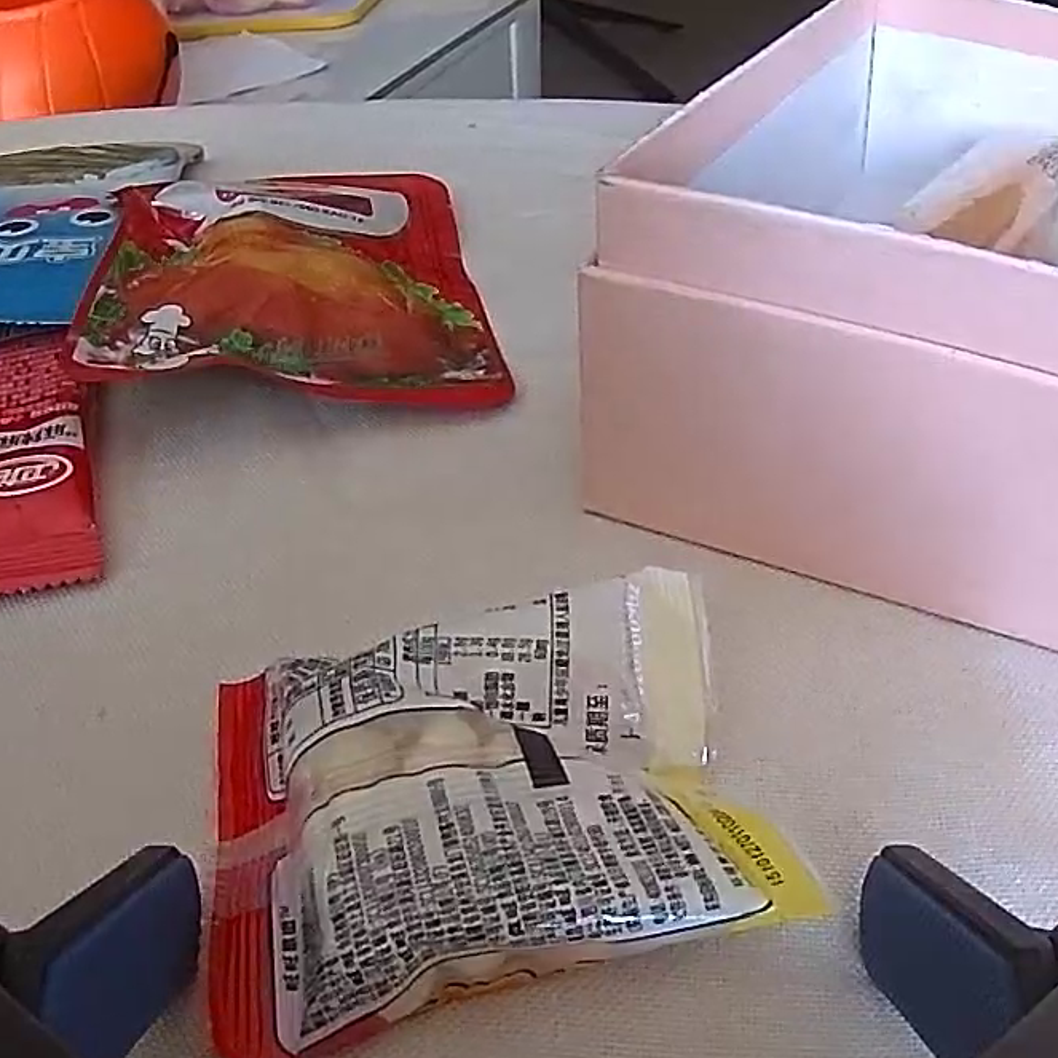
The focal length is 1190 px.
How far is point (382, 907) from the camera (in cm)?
14.1
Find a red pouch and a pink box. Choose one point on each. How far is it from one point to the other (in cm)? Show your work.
Red pouch: at (327, 283), depth ≈ 26.7 cm
Pink box: at (841, 398), depth ≈ 18.2 cm
Gap across the image ≈ 10.4 cm
Depth gap = 26.7 - 18.2 = 8.5 cm
Total distance = √(gap across the image² + depth gap²) = √(10.4² + 8.5²) = 13.4 cm
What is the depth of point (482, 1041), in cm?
14.3
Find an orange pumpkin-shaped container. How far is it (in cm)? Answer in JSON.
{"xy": [51, 45], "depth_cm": 58.7}
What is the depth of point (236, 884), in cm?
15.6
